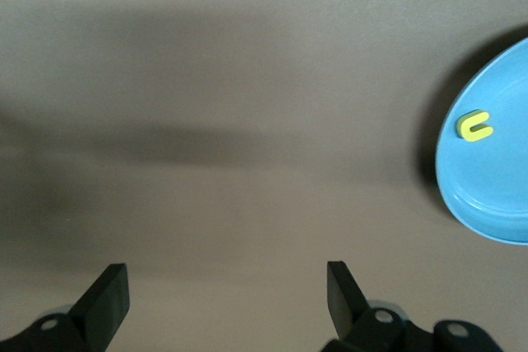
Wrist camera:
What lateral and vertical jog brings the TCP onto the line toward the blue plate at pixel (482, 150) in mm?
217 mm to the right, 38 mm up
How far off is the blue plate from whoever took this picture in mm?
297 mm
